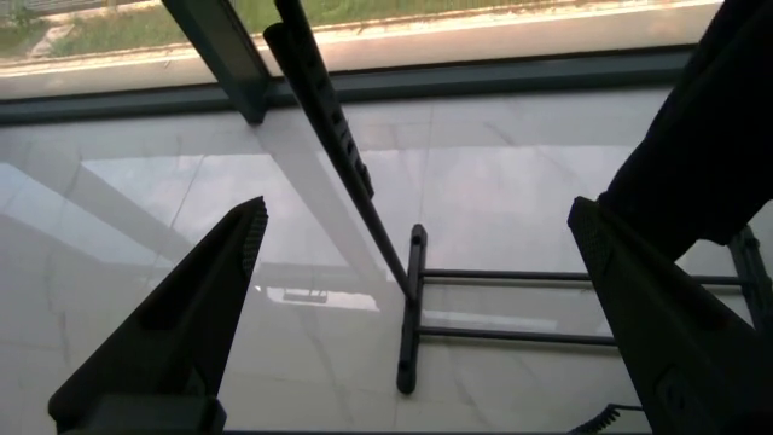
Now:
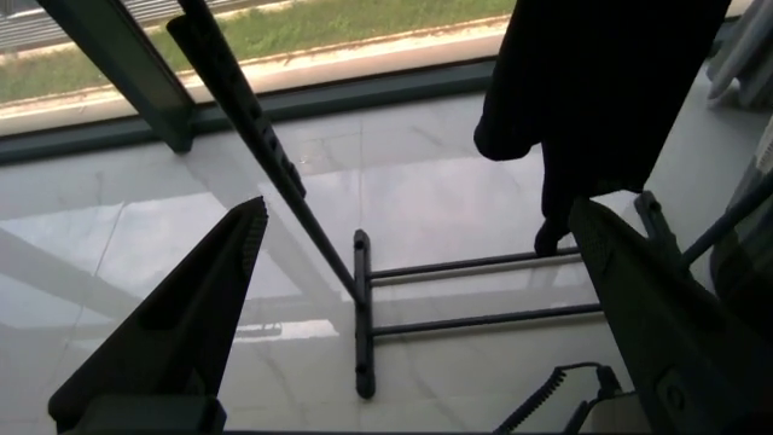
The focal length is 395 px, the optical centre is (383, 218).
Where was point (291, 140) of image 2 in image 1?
[359, 123]
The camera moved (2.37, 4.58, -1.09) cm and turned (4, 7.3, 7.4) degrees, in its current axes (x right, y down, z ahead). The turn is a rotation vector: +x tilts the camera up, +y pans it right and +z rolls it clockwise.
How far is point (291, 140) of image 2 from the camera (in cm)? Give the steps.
In image 1: (359, 123)
Lens distortion: small
With the camera's turn undone = (359, 123) rotated by (-4, -7.3, -7.4) degrees = (298, 157)
Parallax in y = 157 - 140 = 17 px
Pixels from centre = 157 - 218 = -61 px
Depth = (focal length * move down - pixels from centre * move ahead) / parallax = (395 * 4.58 - (-61) * (-1.09)) / 17 = (1809.1 - 66.49) / 17 = 1742.61 / 17 = 102.5 cm
